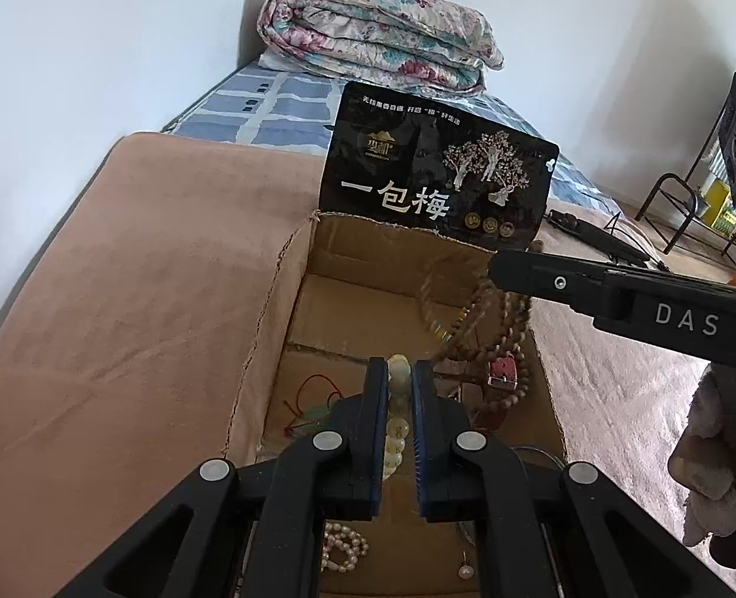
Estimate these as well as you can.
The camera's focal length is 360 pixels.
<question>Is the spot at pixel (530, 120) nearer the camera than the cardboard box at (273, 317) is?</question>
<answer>Nope.</answer>
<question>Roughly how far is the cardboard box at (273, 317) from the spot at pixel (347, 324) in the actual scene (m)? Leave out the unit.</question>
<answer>0.077</answer>
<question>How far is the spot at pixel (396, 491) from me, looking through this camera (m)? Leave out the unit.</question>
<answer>0.197</answer>
